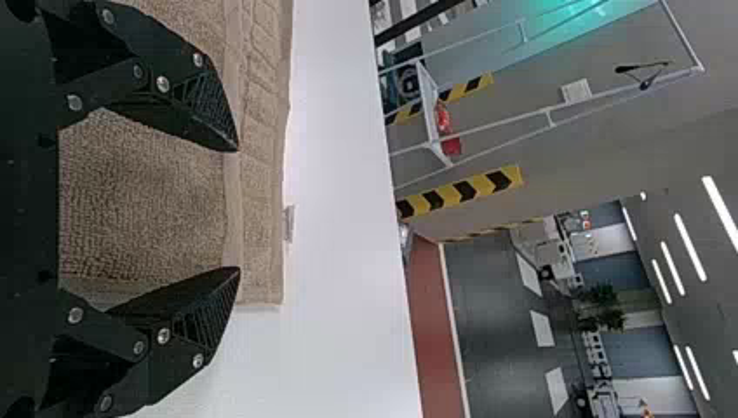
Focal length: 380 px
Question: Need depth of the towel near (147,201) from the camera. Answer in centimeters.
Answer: about 17.7 cm

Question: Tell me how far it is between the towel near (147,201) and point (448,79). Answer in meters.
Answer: about 2.452 m

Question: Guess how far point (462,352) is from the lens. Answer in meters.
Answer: about 2.800 m

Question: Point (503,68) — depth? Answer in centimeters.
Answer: about 221.9 cm

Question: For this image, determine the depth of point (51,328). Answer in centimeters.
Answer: about 9.6 cm

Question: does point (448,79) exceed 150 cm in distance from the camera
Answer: yes

